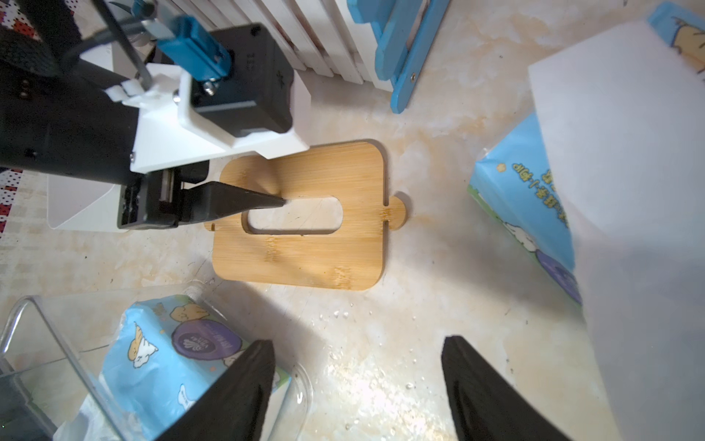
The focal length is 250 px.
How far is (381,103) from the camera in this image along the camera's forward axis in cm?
20.8

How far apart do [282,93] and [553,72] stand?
3.86 inches

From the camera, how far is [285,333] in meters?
0.21

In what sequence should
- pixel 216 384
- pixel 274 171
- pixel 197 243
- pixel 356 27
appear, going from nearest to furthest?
pixel 216 384 < pixel 356 27 < pixel 274 171 < pixel 197 243

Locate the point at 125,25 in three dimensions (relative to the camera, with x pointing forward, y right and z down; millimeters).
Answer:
(77, -72, -56)

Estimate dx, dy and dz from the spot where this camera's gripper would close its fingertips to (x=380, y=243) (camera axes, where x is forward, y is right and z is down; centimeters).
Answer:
(9.3, 1.9, -3.2)

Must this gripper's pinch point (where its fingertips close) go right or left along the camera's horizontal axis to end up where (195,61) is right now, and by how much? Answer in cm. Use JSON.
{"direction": "left", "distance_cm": 5.4}

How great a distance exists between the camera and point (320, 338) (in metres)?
0.20

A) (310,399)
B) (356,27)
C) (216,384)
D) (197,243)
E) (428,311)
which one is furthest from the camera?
(197,243)

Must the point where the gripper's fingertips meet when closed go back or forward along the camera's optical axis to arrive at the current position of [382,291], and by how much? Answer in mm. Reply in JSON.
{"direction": "forward", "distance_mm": 93}

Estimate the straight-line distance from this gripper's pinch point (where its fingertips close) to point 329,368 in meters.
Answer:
0.12

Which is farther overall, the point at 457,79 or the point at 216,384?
the point at 457,79

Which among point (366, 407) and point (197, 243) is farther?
point (197, 243)

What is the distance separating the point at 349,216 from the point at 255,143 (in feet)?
0.34

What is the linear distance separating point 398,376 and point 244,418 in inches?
4.93

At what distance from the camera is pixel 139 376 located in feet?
0.58

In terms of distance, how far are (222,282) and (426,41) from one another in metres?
0.27

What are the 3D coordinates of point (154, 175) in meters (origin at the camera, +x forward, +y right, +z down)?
(0.131, -0.107, -0.021)

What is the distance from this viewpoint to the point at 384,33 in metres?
0.14

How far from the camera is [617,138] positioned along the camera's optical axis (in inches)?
3.11

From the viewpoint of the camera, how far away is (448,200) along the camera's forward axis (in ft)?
0.59

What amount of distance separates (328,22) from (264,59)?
0.09m

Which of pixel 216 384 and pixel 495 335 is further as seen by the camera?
pixel 495 335

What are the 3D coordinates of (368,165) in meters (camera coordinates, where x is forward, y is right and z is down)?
(0.201, 0.011, -0.038)

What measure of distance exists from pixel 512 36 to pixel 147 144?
24.2cm

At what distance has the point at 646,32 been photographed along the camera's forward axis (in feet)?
0.23

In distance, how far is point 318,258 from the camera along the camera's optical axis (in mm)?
206
